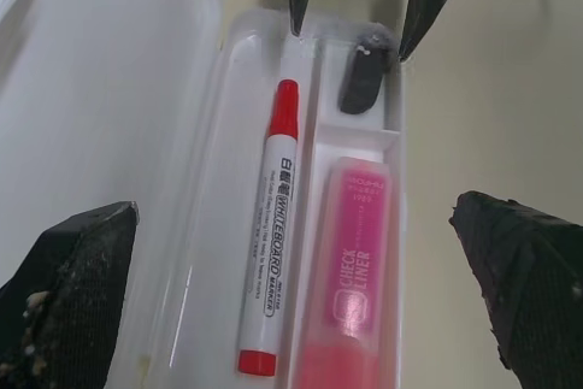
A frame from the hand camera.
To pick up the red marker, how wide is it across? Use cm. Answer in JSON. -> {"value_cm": 1.4}
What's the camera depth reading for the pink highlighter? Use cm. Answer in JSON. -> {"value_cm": 16.7}
